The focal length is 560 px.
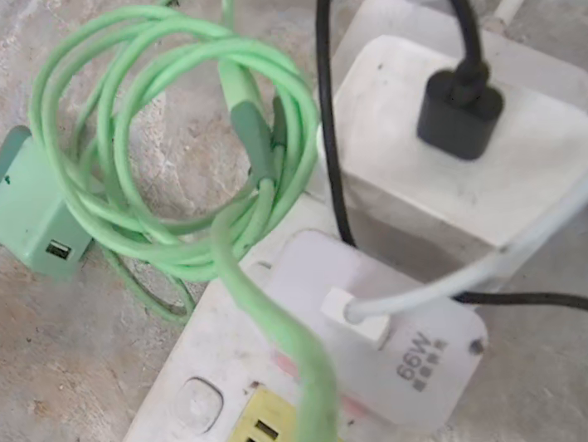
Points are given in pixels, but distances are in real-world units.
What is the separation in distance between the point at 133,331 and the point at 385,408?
0.435 feet

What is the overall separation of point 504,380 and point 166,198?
14.7 centimetres

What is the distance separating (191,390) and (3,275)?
4.49 inches

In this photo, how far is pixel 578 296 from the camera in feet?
0.673

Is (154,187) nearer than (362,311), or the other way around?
(362,311)

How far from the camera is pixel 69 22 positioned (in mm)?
268

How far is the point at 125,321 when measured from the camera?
22.7 cm

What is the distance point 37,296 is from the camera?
9.28 inches

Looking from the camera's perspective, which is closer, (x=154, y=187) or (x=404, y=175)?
(x=404, y=175)

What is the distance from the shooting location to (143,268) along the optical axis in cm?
23.1

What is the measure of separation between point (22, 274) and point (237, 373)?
0.388 ft

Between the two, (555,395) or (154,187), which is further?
(154,187)

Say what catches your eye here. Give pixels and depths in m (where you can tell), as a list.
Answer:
- white block (544, 154)
- yellow socket (257, 439): 0.181 m
- white charger (389, 345): 0.132 m

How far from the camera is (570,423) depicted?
0.195 metres

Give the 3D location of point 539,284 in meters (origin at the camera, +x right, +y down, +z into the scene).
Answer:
(0.084, 0.023, 0.208)

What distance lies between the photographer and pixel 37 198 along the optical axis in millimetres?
210

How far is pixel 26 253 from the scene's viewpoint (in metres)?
0.207

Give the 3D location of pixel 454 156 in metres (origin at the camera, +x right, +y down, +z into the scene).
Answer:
(0.038, -0.013, 0.149)
